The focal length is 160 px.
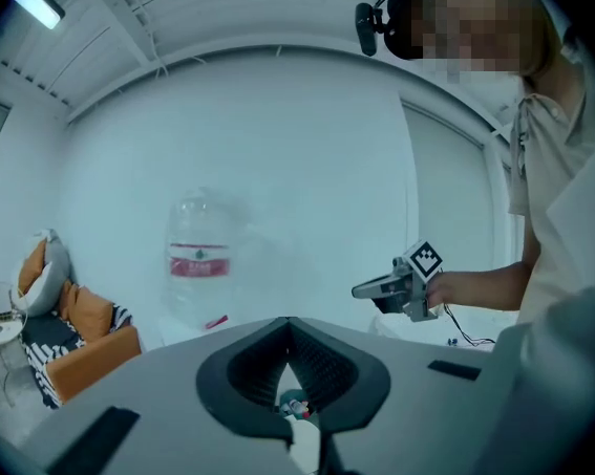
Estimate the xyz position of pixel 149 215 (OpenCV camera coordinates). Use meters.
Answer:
(-0.934, -0.143, 0.763)

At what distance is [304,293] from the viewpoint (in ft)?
2.70

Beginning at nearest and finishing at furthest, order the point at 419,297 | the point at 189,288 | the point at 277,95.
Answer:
1. the point at 419,297
2. the point at 189,288
3. the point at 277,95

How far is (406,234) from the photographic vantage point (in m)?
0.89

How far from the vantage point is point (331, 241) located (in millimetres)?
847

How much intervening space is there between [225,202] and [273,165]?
1.521ft

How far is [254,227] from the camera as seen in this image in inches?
32.14

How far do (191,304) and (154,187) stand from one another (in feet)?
2.86

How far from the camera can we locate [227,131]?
0.83 metres

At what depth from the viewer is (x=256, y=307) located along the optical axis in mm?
795

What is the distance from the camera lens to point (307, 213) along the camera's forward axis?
0.84 metres

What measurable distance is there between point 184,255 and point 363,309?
0.93 metres

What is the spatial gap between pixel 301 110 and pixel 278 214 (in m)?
0.72

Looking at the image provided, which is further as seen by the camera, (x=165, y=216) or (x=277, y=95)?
(x=277, y=95)

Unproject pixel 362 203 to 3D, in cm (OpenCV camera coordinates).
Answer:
(37.4, -19.2, 87.1)

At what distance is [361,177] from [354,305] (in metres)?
0.74

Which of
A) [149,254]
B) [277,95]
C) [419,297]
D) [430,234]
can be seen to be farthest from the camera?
[430,234]

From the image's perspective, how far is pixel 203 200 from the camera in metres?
0.45

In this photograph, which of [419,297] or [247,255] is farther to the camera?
[247,255]

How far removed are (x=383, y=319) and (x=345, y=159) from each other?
965 millimetres

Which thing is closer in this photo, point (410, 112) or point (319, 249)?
point (319, 249)

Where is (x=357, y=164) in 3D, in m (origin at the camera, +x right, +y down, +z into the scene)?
(0.363, -0.439, 0.880)

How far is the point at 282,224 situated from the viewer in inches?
32.66
